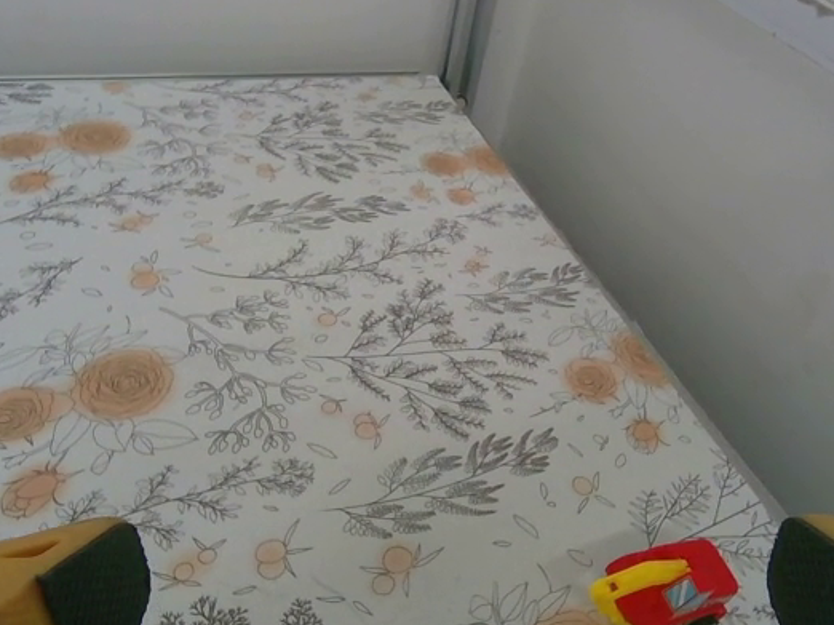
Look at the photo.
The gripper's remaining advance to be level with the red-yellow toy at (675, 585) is 0.090 metres.
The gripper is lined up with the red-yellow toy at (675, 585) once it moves 0.078 metres right and 0.111 metres down.
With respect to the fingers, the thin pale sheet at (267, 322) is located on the left.
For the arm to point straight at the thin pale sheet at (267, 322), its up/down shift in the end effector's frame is 0.067 metres down.
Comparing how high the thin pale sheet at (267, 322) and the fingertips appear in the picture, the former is higher.
